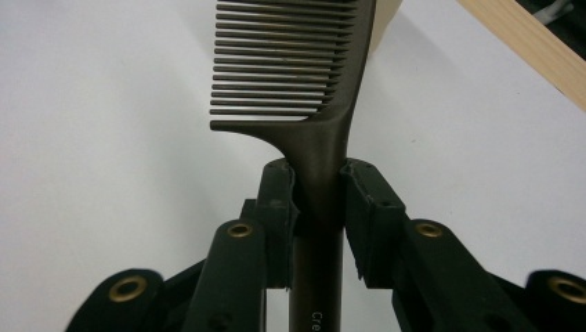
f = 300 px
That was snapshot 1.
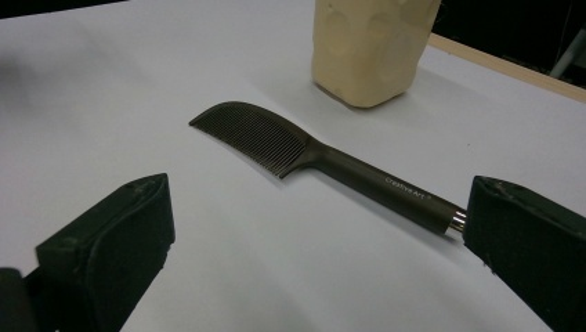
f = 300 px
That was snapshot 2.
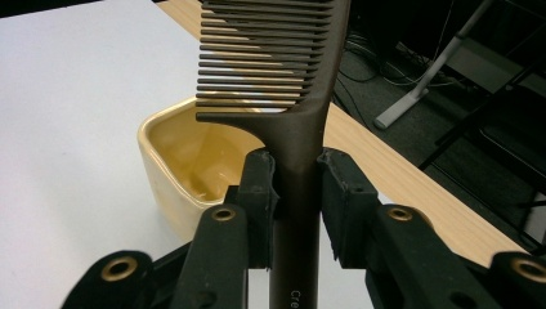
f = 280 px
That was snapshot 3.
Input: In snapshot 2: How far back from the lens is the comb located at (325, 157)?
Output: 213 mm.
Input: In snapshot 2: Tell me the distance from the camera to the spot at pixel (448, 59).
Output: 360 mm.
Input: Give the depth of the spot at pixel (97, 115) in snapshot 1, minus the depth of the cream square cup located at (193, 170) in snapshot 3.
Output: -56 mm.
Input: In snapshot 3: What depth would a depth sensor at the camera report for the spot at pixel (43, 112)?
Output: 296 mm.
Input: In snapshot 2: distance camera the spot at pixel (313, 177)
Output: 216 mm.
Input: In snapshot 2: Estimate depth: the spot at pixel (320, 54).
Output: 272 mm.
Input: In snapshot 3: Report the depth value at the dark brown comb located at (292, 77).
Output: 95 mm.
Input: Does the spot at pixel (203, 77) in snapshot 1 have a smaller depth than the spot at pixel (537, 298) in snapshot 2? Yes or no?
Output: No.
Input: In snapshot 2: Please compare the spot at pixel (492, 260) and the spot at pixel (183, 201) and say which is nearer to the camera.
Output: The spot at pixel (492, 260).
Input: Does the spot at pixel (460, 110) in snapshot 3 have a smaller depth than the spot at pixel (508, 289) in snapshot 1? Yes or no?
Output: No.
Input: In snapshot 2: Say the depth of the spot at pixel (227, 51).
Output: 358 mm.
